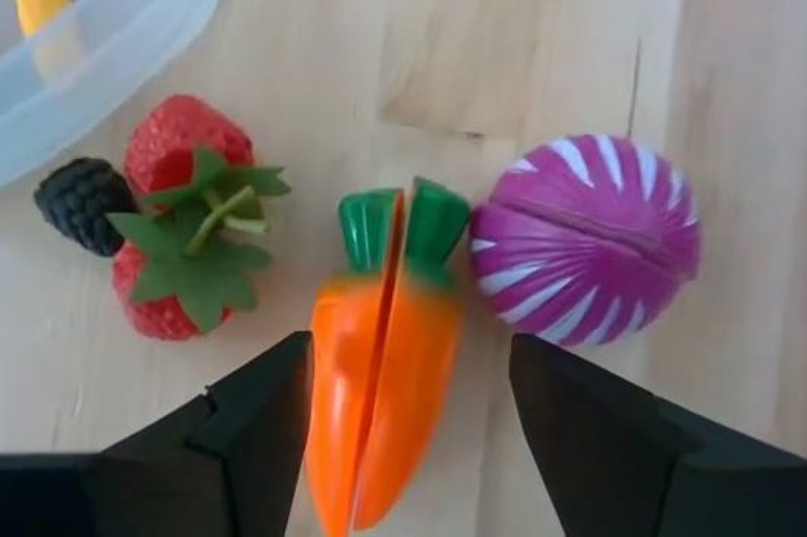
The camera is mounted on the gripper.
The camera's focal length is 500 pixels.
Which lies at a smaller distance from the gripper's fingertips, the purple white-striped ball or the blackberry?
the purple white-striped ball
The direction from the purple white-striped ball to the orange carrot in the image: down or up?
down
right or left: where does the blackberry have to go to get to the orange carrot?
right
